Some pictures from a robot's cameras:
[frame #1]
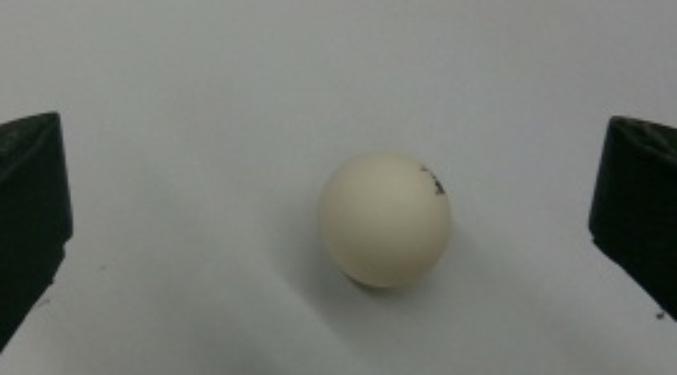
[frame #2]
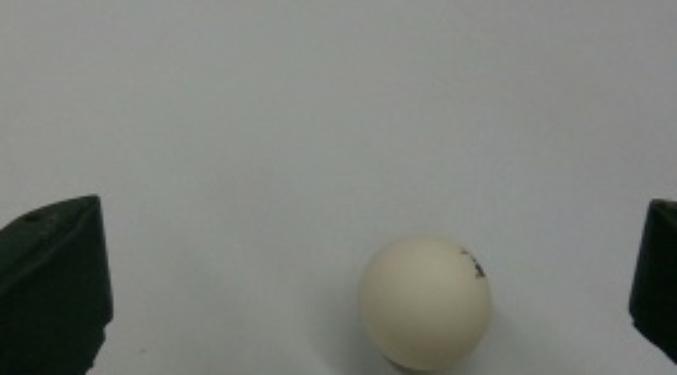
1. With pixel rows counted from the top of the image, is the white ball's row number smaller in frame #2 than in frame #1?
no
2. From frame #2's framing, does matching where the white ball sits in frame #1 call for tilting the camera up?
no
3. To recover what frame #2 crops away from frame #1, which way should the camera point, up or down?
down
